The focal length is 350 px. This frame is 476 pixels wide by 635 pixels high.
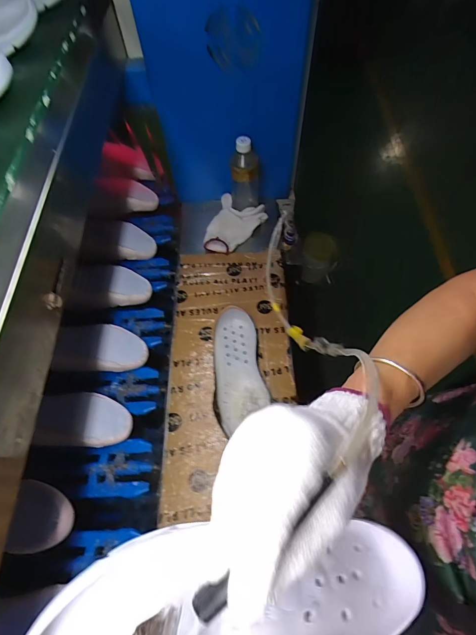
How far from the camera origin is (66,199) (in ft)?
2.54

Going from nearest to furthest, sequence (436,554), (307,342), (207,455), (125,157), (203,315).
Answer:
(436,554) → (307,342) → (207,455) → (203,315) → (125,157)

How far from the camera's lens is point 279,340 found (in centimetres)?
68.7

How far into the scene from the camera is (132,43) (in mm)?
576

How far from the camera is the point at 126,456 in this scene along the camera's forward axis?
2.031 feet

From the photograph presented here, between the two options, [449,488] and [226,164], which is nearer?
[449,488]

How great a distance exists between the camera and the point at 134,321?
2.453 ft

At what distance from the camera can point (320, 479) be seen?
7.33 inches

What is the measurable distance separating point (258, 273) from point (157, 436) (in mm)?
441

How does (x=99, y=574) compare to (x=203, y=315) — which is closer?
(x=99, y=574)

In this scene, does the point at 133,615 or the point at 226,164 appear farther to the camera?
the point at 226,164

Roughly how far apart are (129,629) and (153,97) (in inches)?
29.32

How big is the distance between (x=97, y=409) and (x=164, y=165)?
0.56 meters

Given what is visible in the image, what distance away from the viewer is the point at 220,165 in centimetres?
78.6

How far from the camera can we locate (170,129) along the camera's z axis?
72.6 centimetres

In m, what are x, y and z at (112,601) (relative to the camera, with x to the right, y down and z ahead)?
(-0.069, 0.156, 0.191)

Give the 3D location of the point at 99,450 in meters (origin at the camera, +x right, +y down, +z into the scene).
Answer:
(-0.251, 0.243, 0.630)

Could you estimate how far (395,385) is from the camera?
0.926 feet

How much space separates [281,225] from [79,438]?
51.1 centimetres

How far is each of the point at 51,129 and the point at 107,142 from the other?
33.1cm

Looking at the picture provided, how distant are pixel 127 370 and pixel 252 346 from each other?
0.25 metres

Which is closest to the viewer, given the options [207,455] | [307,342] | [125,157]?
[307,342]

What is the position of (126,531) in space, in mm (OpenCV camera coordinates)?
(-180, 346, 559)
